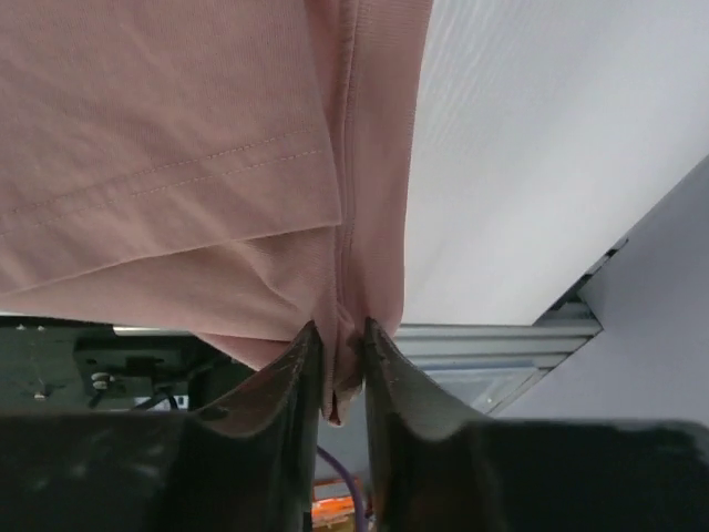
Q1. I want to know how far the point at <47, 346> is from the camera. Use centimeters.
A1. Its depth is about 26.5 centimeters.

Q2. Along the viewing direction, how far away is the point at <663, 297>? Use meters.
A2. The depth is 0.337 meters.

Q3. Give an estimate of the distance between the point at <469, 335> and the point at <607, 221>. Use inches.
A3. Roughly 5.3 inches in a straight line.

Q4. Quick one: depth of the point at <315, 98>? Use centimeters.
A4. 14.0 centimeters or so.

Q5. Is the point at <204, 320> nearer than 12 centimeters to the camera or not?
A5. No.

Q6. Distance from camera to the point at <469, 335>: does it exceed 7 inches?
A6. Yes.

